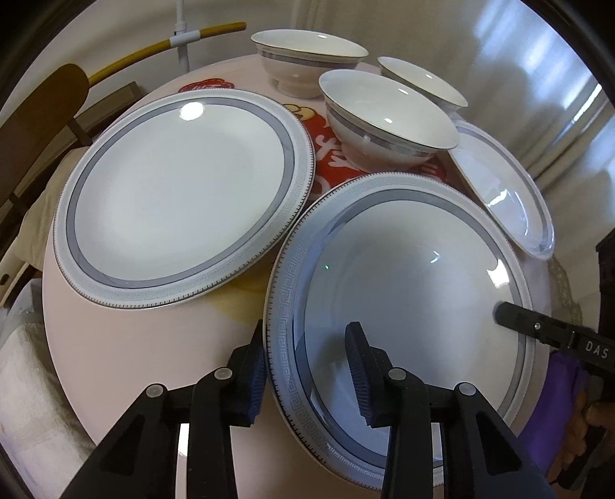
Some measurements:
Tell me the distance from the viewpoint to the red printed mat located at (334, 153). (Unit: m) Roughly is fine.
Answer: 0.21 m.
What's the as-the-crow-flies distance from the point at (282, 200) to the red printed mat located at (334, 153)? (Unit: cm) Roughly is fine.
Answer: 9 cm.
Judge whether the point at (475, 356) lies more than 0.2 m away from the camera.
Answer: No.
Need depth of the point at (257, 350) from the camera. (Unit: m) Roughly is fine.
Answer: 0.09 m.
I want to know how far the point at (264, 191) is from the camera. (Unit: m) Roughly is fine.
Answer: 0.17 m.
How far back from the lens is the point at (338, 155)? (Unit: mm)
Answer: 209 mm.
